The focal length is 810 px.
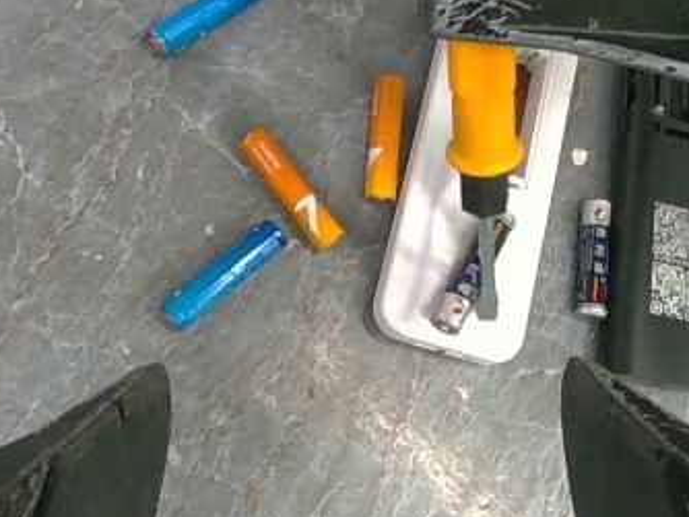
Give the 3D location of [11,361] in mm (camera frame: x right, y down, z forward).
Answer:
(-94, 29, 232)

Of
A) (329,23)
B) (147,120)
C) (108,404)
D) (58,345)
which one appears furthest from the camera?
(329,23)

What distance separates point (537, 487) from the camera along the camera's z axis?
261 millimetres

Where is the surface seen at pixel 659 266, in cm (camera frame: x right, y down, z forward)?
(10.8, 0.3, 27.3)

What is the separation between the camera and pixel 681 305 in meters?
0.272

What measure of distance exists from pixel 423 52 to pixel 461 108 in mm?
101

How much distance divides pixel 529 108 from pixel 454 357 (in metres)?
0.093

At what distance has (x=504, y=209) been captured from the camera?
0.210 metres

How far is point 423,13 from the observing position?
6.60 inches

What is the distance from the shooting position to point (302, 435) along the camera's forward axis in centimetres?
24.6

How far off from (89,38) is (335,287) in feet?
0.361

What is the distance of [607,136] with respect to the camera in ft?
0.977

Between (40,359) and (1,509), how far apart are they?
158mm

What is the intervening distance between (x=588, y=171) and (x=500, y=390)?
8.8 centimetres

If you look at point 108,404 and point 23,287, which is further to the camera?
point 23,287

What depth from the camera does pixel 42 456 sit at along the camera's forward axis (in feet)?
0.329

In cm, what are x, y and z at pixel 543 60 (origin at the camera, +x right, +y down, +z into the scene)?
(6.8, -6.7, 27.3)

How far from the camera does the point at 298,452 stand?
245 millimetres

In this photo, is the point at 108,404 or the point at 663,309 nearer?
the point at 108,404

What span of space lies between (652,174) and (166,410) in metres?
0.202

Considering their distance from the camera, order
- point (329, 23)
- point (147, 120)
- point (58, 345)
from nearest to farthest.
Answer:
1. point (58, 345)
2. point (147, 120)
3. point (329, 23)

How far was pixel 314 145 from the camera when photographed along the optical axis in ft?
0.882
